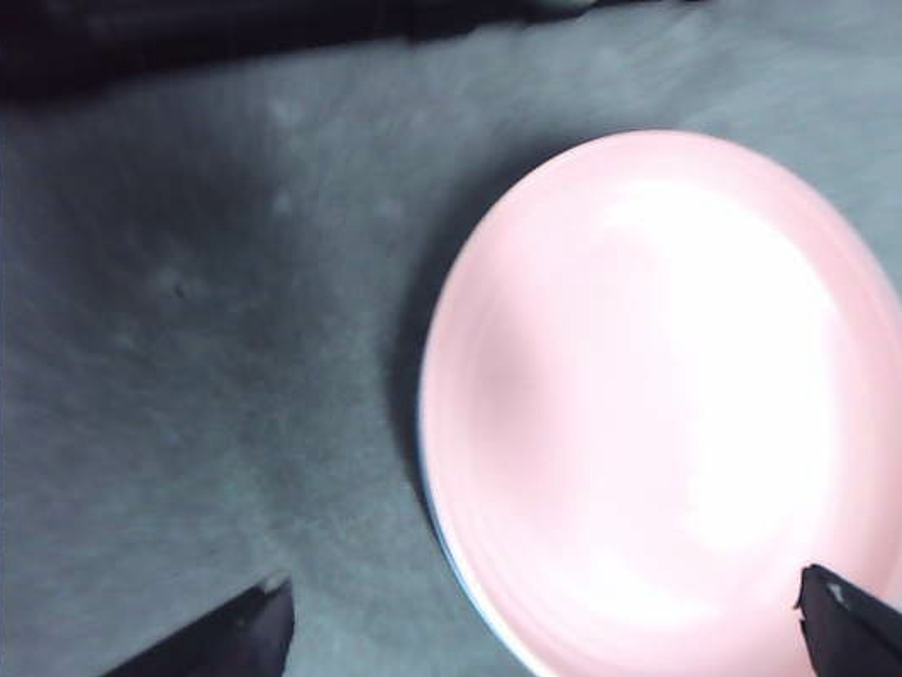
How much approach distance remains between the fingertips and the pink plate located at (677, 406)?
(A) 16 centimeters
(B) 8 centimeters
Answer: A
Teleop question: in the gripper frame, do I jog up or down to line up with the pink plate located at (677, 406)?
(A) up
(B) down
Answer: B
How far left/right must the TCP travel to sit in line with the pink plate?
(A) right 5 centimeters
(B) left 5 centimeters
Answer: A
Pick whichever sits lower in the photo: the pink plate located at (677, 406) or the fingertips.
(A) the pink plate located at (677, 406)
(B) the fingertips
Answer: B
